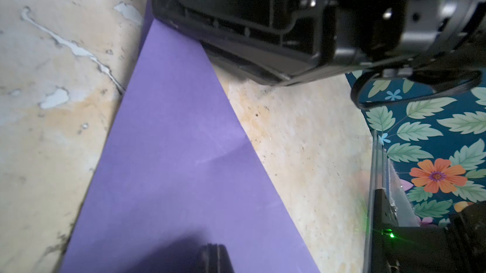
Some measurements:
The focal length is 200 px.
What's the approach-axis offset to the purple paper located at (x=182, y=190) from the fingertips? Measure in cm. ~1.5 cm
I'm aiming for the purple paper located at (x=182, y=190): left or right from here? left
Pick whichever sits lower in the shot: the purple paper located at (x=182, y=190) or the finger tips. the finger tips
